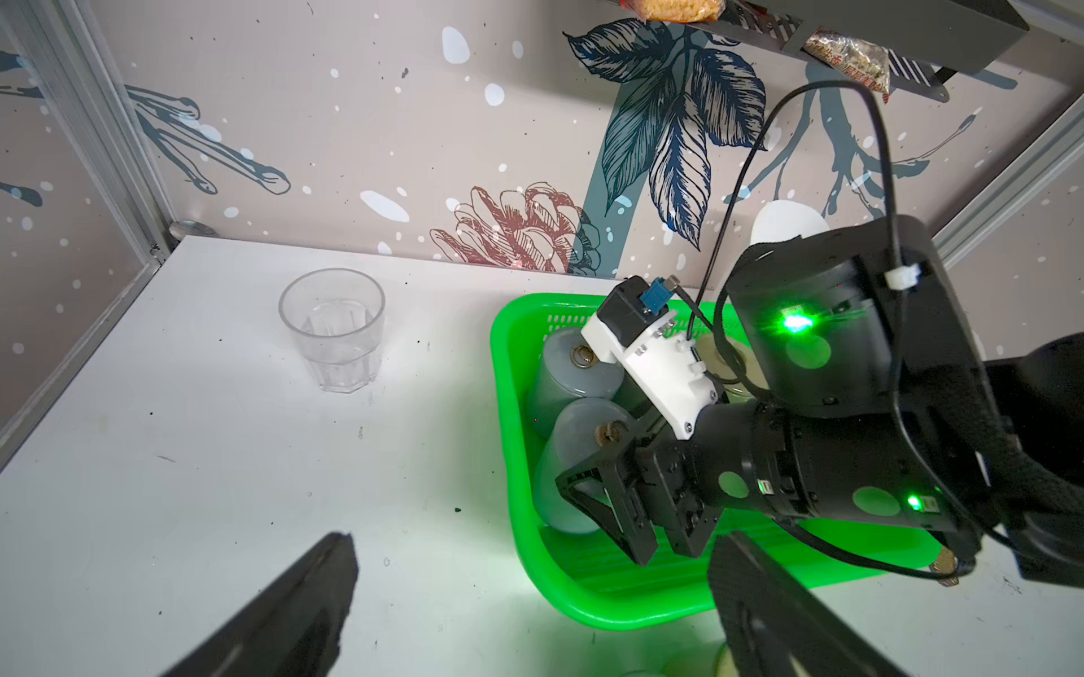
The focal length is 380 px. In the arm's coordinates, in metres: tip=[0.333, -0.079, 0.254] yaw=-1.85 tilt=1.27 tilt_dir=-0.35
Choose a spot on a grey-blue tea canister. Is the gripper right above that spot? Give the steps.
Grey-blue tea canister: at (572, 444)
Going straight down, the gripper lands at: (455, 673)
Gap right in the picture ~ 0.060 m
Gap up in the picture ~ 0.111 m
Picture right, in the arm's axes = (cos(yaw), sin(yaw)) = (cos(-1.85), sin(-1.85)) = (-0.276, -0.961)
Picture up, in the arm's axes = (-sin(yaw), cos(yaw)) = (0.961, -0.276)
Move = gap right * picture right + gap up * picture up = 0.060 * (-0.276, -0.961) + 0.111 * (0.961, -0.276) = (0.090, -0.088) m
New position = tip + move = (0.333, -0.079) + (0.090, -0.088) = (0.423, -0.167) m
Length of the move = sqrt(0.090**2 + (-0.088)**2) = 0.126 m
Lined up (within 0.02 m)? 0.126 >= 0.02, so no
